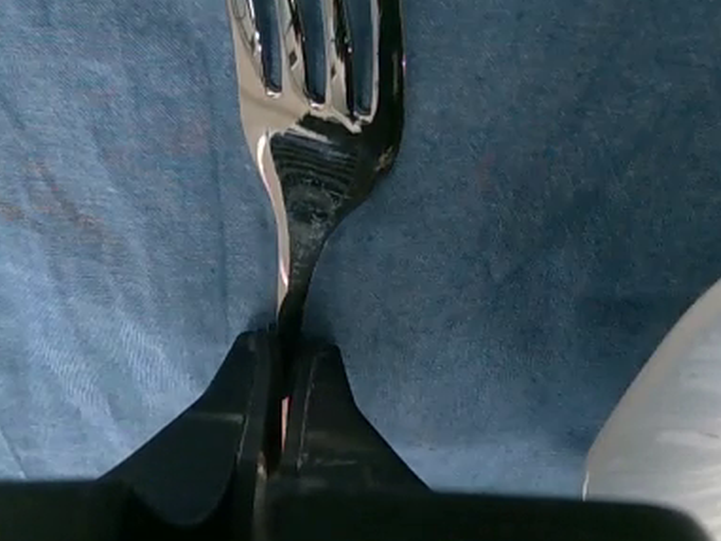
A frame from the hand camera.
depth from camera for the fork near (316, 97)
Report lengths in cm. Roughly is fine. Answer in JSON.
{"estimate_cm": 11}

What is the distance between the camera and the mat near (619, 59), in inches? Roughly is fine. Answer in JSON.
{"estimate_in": 4}

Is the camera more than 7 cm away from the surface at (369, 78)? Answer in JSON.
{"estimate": true}

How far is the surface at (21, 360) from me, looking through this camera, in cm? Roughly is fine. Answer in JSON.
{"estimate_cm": 16}

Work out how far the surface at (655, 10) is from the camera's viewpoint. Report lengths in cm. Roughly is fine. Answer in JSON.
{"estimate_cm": 10}

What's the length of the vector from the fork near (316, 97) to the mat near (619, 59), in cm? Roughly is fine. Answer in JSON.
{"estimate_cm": 4}

